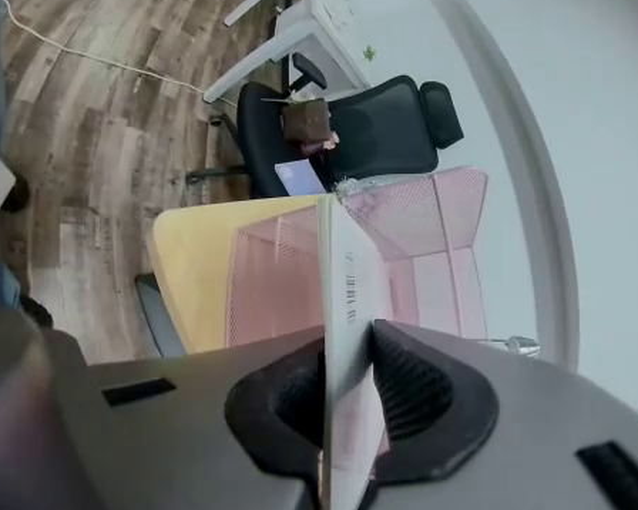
what depth is the point at x=361, y=69 at
A rough figure will do. Spell it out.
Eighty-two centimetres
How much is the distance from the point at x=499, y=87 to the point at x=210, y=191? A rough figure will do. Spell it out.
One hundred sixty-two centimetres
What depth does the camera see the point at x=499, y=87 at? A rough figure will do. Spell it out.
Sixty-five centimetres
Identify whichever of the point at x=214, y=193 and the point at x=499, y=171 lies farther from the camera.
The point at x=214, y=193
Find the distance between the point at x=210, y=191 and the camera. A rough figure will do. Spell it out.
One hundred three centimetres
If you stretched a string from the point at x=499, y=171 straight to the point at x=214, y=193, how long would it be? A rough figure will do. Spell it out.
One hundred forty-three centimetres
Need depth of the point at x=517, y=73 from the camera. A rough figure will do. Spell it out.
Fifty centimetres
